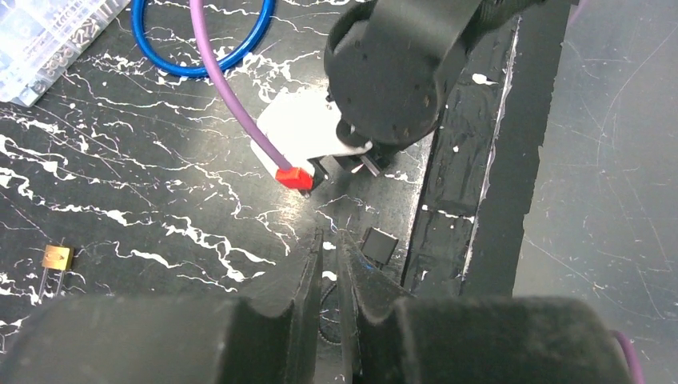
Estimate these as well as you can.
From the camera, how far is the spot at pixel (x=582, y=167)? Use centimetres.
39.1 centimetres

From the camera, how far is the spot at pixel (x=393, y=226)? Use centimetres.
39.5 centimetres

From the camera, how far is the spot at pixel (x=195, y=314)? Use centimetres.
3.3 centimetres

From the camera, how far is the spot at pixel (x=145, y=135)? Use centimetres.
42.2 centimetres

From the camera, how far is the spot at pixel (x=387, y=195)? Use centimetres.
40.0 centimetres

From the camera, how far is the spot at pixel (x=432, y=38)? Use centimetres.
13.4 centimetres

